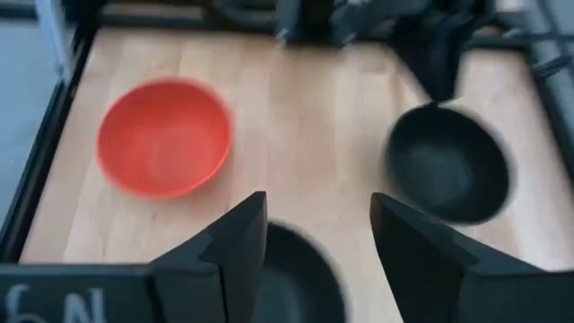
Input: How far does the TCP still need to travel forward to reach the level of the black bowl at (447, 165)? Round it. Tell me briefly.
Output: About 27 centimeters along the axis.
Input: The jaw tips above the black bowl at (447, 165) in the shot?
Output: No.
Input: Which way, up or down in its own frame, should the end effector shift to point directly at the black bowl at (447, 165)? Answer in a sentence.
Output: Go down.
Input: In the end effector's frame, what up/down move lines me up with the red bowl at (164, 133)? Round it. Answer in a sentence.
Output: It's 4 centimeters down in the gripper's frame.
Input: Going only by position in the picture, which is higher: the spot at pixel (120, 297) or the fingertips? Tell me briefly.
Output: In the picture, the fingertips appear higher than the spot at pixel (120, 297).
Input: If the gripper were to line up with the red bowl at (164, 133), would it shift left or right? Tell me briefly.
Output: Going by the photo, left.
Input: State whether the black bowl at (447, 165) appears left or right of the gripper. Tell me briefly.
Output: Looks like right.
